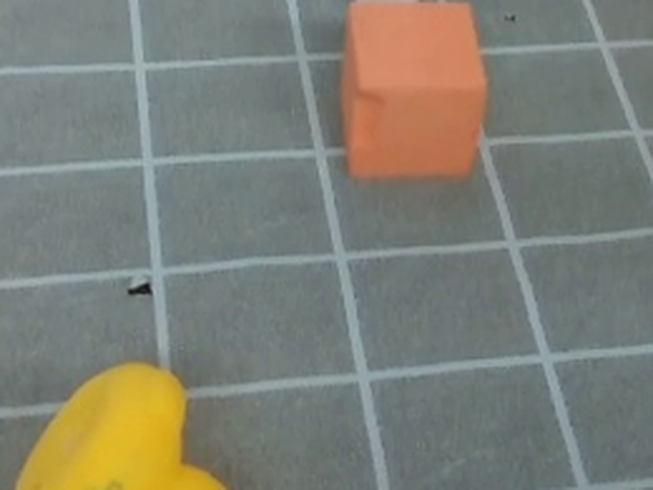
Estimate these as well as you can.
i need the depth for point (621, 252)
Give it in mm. 446 mm
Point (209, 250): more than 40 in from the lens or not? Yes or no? no
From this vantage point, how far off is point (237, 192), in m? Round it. 0.45 m
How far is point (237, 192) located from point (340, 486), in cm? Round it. 10 cm
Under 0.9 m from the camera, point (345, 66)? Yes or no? yes
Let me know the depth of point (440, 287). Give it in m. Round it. 0.43 m
